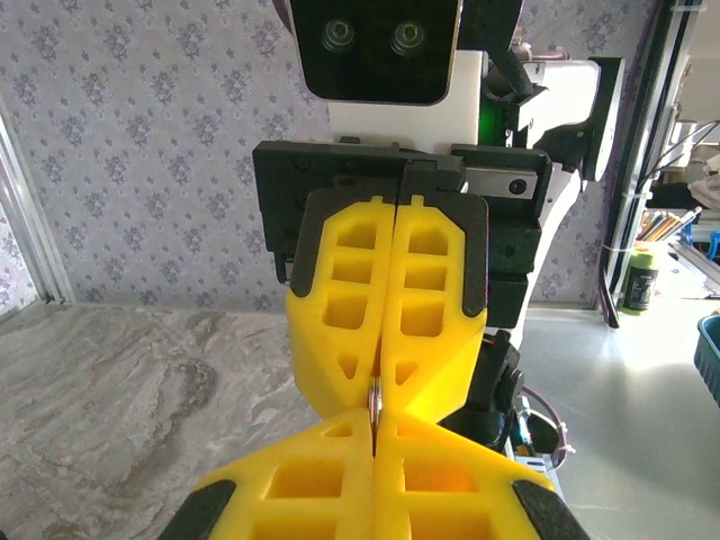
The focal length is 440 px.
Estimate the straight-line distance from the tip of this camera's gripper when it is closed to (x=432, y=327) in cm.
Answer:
3.3

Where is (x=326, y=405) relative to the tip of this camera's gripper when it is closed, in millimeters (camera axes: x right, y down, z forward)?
(-11, -2, 15)

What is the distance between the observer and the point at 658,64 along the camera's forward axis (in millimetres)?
579

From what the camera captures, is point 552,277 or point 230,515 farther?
point 552,277

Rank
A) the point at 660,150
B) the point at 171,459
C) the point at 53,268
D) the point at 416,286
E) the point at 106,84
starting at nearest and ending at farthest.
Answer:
1. the point at 416,286
2. the point at 171,459
3. the point at 660,150
4. the point at 106,84
5. the point at 53,268

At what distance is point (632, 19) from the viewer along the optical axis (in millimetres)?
591

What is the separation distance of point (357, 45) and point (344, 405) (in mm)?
92

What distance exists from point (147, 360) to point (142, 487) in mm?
228

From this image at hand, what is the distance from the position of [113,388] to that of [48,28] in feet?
1.811

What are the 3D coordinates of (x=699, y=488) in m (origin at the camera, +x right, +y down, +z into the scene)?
(0.341, 0.223, 0.447)

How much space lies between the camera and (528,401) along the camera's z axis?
557 mm

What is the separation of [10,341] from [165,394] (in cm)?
32.1

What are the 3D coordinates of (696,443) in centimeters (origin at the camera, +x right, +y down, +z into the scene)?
(37.7, 19.7, 49.6)

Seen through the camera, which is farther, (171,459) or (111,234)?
(111,234)

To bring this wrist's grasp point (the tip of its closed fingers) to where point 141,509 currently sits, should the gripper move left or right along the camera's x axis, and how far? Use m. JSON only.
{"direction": "left", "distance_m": 0.225}

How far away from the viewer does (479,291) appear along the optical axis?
0.112 meters

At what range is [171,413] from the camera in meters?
0.550

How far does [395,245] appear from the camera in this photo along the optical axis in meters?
0.119

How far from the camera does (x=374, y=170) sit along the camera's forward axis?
0.472ft

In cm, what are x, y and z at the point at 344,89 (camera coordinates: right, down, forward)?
(-0.6, -5.2, 12.7)

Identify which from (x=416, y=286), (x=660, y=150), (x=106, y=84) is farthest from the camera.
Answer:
(x=106, y=84)

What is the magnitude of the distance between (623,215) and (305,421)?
55.2 cm

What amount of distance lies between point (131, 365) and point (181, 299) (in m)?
0.242

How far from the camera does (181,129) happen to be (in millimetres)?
715

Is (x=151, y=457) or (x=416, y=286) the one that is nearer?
(x=416, y=286)

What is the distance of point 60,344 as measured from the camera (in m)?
0.681

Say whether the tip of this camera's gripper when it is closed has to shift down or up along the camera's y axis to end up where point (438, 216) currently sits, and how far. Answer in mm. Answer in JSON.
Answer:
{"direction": "up", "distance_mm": 50}
